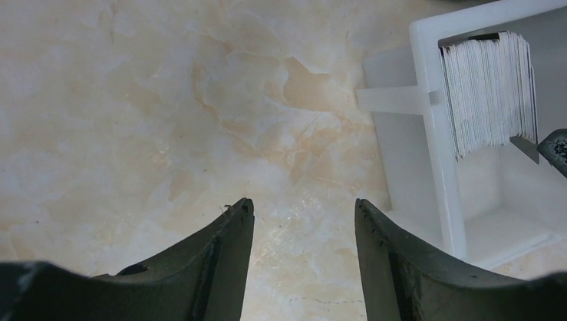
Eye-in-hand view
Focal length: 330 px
- The spot at (190, 177) is how far from the camera?
- 20.7 centimeters
- I'm wondering how far the spot at (353, 197) is from the spot at (57, 252).
- 18.7 centimeters
- Looking at this photo, what's the depth of the spot at (555, 141)?
- 13.5 centimeters
- How far is the spot at (219, 54) from where the picture was taken?
- 19.8 centimeters
